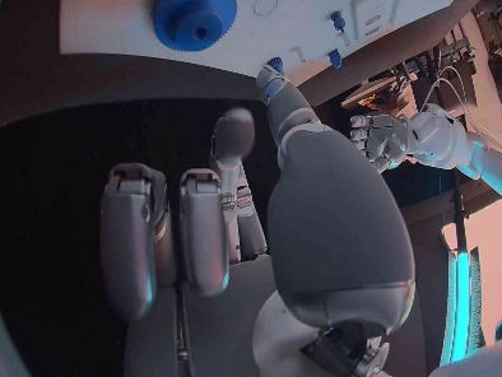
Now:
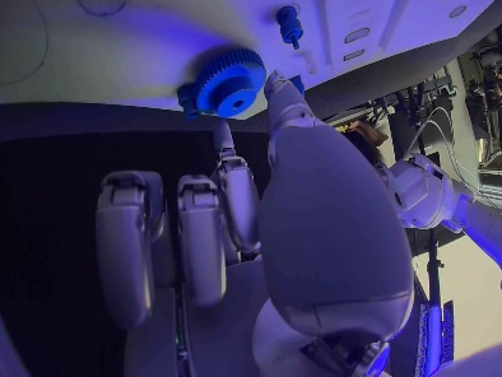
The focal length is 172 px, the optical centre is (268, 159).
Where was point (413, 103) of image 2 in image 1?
[431, 67]
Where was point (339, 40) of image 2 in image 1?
[363, 24]
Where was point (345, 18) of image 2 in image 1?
[366, 13]
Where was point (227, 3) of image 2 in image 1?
[311, 12]
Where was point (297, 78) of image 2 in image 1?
[335, 51]
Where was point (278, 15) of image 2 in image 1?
[332, 16]
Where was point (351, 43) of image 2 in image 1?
[370, 25]
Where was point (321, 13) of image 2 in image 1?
[353, 12]
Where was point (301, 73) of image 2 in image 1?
[338, 46]
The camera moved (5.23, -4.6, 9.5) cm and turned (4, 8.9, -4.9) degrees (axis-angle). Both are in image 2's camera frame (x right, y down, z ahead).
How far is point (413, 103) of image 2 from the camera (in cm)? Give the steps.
Match in image 1: (431, 67)
Lens distortion: too large to triangulate
Depth ≈ 57.8 cm
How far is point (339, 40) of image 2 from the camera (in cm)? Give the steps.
Match in image 1: (363, 24)
Lens distortion: too large to triangulate
Depth ≈ 12.4 cm
